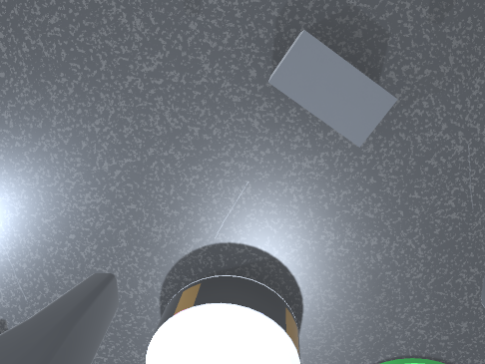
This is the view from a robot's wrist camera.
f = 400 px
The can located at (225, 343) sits 8.5 in from the camera.
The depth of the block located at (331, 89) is 6.5 in.
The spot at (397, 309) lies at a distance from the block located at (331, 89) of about 5.9 in.
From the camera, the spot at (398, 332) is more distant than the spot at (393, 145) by 1.5 in.
